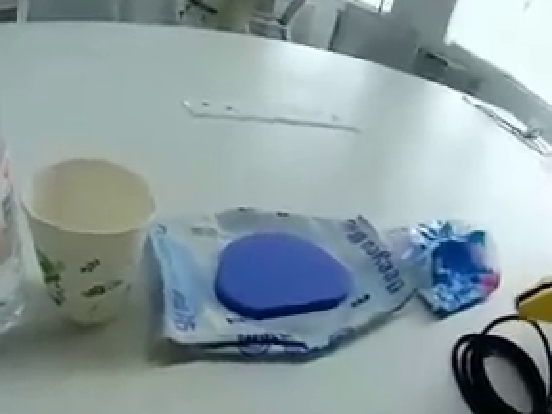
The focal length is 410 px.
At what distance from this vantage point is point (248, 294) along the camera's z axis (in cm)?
26.5

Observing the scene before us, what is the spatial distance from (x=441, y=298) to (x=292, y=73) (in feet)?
2.056

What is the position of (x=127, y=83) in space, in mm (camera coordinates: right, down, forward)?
(-213, -190, 556)

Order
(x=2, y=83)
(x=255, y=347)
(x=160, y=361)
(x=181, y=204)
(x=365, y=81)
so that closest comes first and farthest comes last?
(x=160, y=361)
(x=255, y=347)
(x=181, y=204)
(x=2, y=83)
(x=365, y=81)

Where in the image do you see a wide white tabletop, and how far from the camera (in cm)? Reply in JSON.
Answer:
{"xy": [336, 87], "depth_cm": 85.7}

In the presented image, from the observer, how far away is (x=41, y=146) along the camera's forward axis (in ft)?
1.177

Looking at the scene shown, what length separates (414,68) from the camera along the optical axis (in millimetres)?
2241

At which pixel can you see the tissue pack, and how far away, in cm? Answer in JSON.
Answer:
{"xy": [453, 259], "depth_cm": 38.8}

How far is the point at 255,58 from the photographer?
875 mm

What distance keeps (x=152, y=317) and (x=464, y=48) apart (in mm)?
3033

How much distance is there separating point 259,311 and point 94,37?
0.758 metres

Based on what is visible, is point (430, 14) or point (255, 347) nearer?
point (255, 347)

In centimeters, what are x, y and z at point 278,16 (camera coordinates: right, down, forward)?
(9.1, -169.5, 333.1)

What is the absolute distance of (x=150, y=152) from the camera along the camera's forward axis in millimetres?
403

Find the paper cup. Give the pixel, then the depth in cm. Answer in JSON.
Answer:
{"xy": [87, 238], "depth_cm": 17.2}

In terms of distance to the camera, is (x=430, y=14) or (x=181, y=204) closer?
(x=181, y=204)

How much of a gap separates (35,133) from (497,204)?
0.687 metres

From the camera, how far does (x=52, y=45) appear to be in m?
0.661

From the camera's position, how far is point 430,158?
0.672 m

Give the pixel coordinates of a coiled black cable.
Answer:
[506, 380]

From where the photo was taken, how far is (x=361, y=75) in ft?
3.518

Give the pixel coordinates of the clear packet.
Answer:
(280, 278)
